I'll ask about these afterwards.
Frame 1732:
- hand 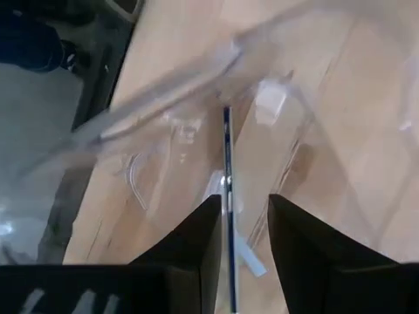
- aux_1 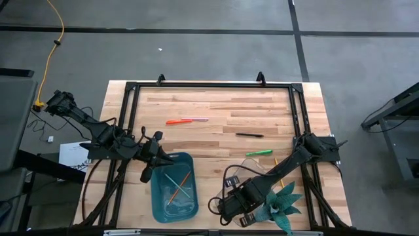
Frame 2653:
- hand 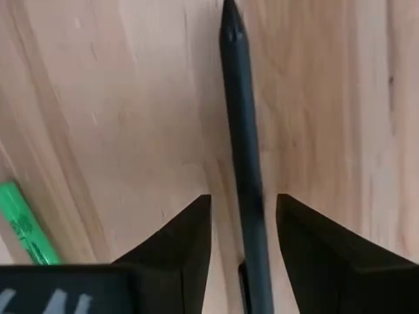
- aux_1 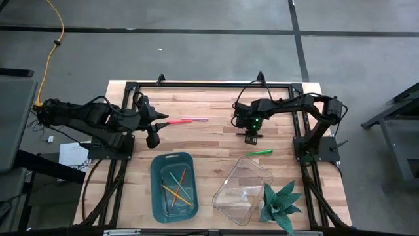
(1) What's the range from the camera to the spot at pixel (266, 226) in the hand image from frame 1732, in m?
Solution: 0.218
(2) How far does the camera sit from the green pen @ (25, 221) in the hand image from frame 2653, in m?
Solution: 0.129
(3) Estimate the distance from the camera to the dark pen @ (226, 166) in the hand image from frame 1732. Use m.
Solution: 0.212
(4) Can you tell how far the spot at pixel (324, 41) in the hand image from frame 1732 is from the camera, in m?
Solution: 0.191
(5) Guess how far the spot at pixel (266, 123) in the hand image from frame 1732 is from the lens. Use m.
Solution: 0.204
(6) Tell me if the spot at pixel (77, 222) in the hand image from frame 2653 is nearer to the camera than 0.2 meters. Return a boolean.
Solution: True
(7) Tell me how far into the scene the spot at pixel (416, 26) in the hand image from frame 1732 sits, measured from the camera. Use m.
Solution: 0.185
